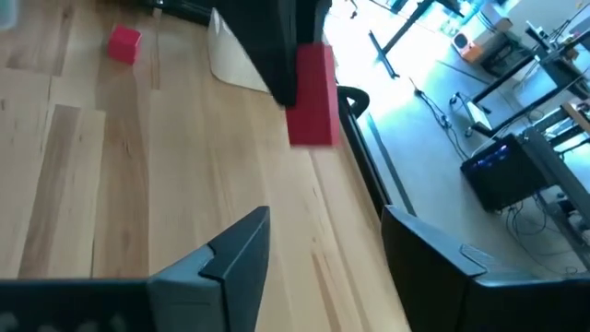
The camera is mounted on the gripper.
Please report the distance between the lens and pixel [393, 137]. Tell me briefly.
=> Around 2.47 m.
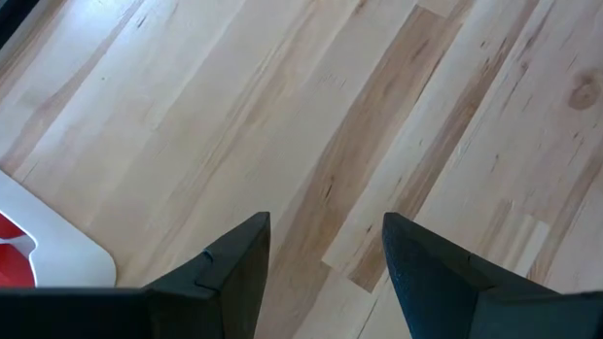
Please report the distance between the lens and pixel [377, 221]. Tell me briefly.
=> Around 0.24 m.
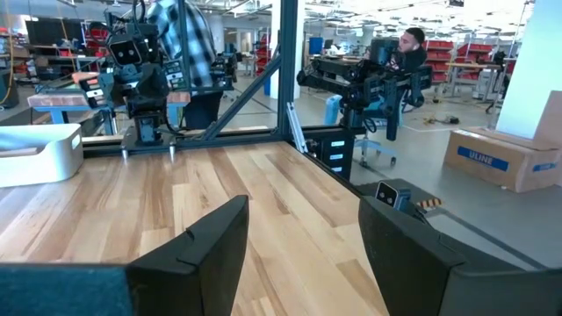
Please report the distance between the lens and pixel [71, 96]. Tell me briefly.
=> Around 1.58 m.
